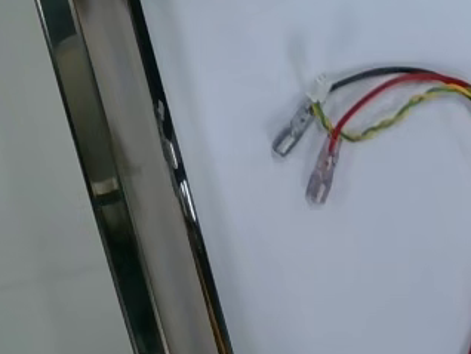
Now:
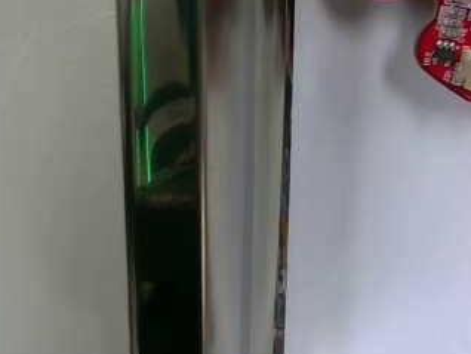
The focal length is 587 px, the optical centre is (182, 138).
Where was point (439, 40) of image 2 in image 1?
out of view
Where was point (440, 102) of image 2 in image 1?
out of view
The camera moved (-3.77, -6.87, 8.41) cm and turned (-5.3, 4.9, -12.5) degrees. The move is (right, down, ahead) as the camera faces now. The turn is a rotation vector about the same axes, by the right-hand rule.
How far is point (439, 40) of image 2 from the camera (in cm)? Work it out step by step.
In image 1: out of view, so can't triangulate
Depth by eye ≈ 8.8 cm
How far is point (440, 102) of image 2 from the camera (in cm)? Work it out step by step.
In image 1: out of view, so can't triangulate
Depth by eye ≈ 9.8 cm
